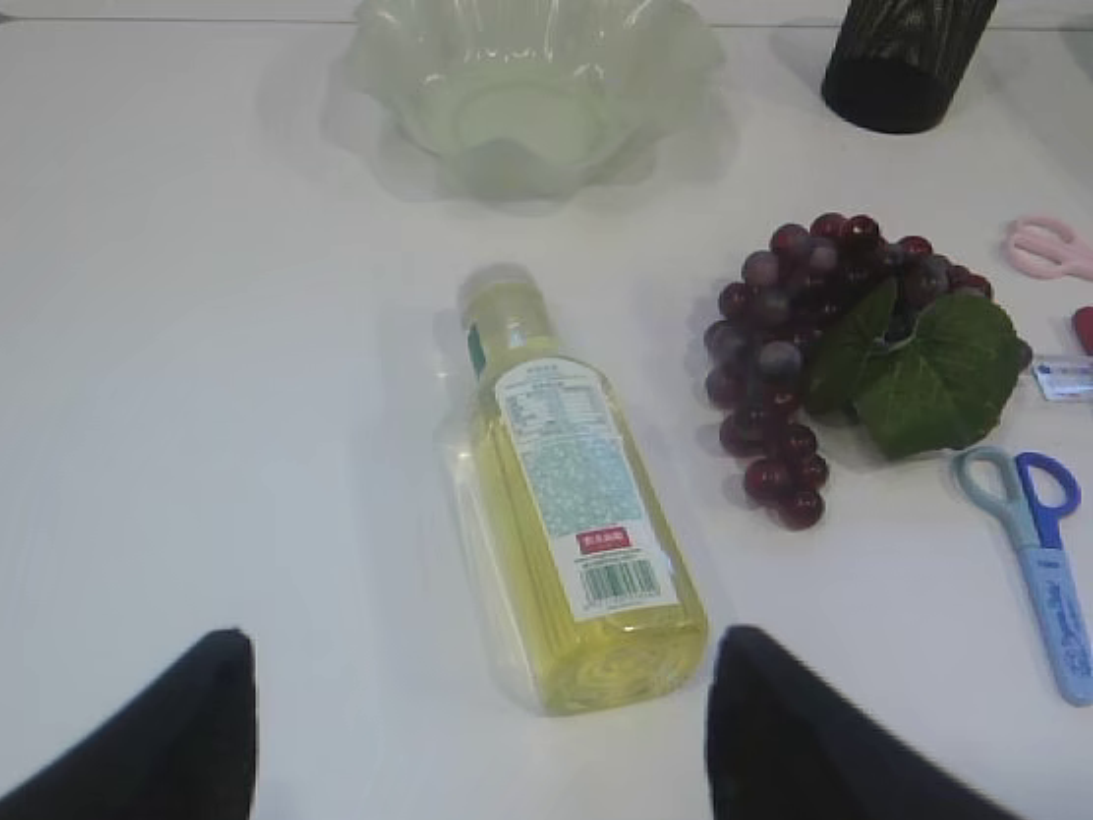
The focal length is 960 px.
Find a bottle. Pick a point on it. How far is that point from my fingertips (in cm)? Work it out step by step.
Where the fingertips would meet: at (482, 695), depth ≈ 12.0 cm
Bottle: at (606, 600), depth ≈ 32.6 cm
Ahead = object depth - fingertip depth = 32.6 - 12.0 = 20.6 cm
Right of the fingertips ≈ 4.6 cm
Down from the fingertips ≈ 2.2 cm
Total distance = √(ahead² + right² + down²) = √(20.6² + 4.6² + 2.2²) = 21.2 cm
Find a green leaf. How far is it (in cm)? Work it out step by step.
Pixel: (846, 349)
Edges: (816, 414), (875, 289)
Size in pixels = √((875 - 816)² + (414 - 289)²) = 138 px
Physical size ≈ 6.1 cm
Depth = focal length × physical size / size in pixels = 960 × 6.1 / 138 = 42.4 cm
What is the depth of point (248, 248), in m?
0.522
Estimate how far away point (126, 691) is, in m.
0.365
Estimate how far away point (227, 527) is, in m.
0.411
